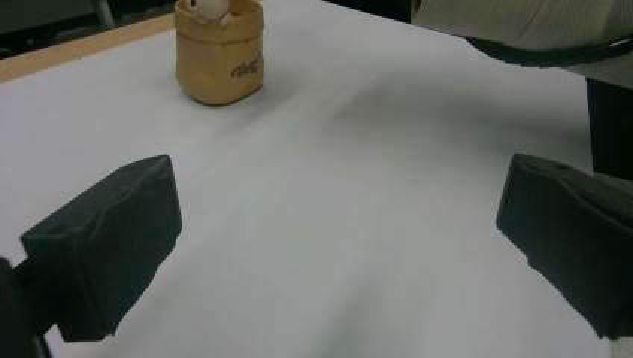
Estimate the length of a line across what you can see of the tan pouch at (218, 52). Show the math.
Physical size ≈ 7.4 cm
Endpoints: (176, 52), (262, 52)
Size in the image = 262 − 176 = 86 px
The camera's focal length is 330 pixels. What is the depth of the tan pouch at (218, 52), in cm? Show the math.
Depth = focal length × physical size ÷ size in the image = 330 × 7.4 ÷ 86 = 28.4 cm
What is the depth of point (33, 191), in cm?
21.6
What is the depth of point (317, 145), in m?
0.28
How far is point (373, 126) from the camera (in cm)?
31.3
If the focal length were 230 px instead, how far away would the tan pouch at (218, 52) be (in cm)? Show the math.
Depth = focal length × physical size ÷ size in the image = 230 × 7.4 ÷ 86 = 19.8 cm
